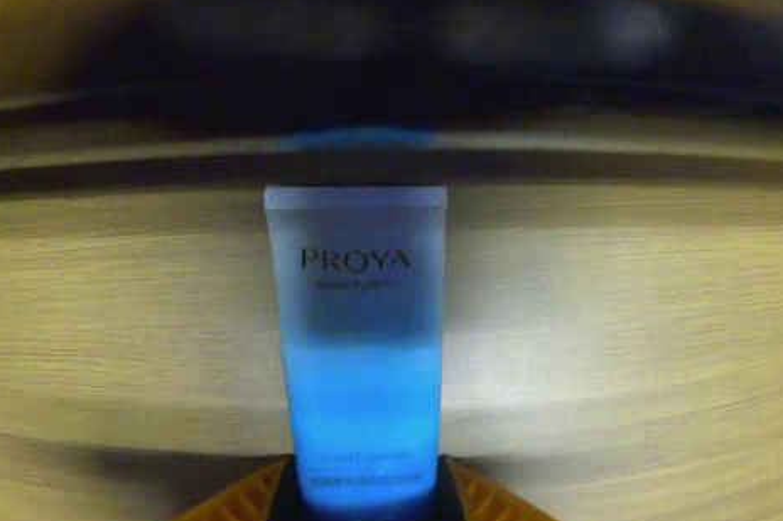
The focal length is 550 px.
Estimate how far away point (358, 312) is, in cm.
10.5
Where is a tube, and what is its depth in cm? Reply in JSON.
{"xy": [361, 371], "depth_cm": 10.8}
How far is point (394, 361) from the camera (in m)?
0.108
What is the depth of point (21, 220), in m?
0.157
